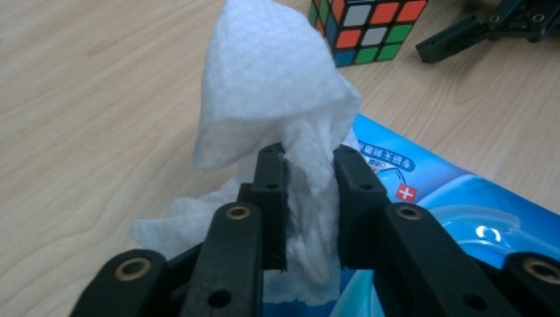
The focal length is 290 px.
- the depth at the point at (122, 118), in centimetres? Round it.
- approximately 19 cm
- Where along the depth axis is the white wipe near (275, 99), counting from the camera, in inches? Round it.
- approximately 4 in
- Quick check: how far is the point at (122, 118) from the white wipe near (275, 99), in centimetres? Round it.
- approximately 14 cm
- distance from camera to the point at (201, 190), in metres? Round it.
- approximately 0.17 m
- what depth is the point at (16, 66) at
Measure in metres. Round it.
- approximately 0.20 m
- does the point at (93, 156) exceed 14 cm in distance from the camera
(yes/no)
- yes
